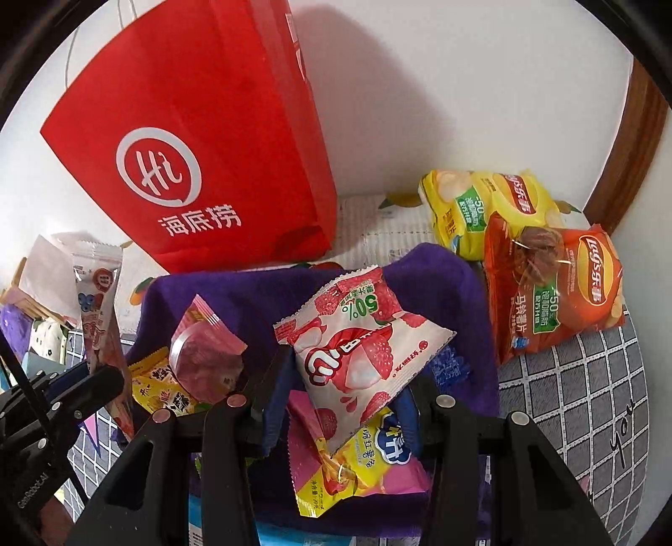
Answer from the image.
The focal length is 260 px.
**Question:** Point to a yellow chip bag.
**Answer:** 482,206

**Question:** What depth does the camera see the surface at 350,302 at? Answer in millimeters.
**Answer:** 120 mm.

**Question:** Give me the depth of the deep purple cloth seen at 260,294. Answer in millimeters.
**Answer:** 234 mm.

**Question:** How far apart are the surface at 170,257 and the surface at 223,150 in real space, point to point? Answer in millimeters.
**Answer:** 176 mm.

